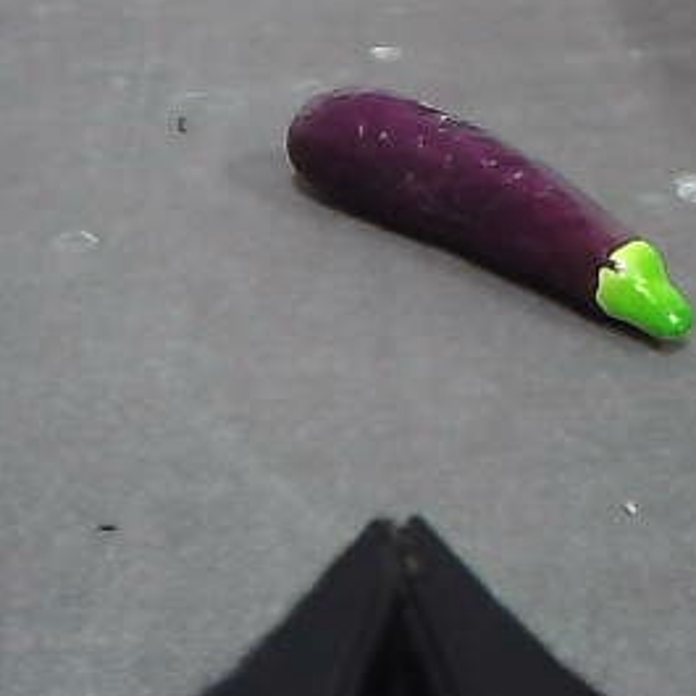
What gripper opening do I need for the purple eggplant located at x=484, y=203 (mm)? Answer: 40
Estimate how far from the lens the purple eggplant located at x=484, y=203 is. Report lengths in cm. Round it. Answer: 39
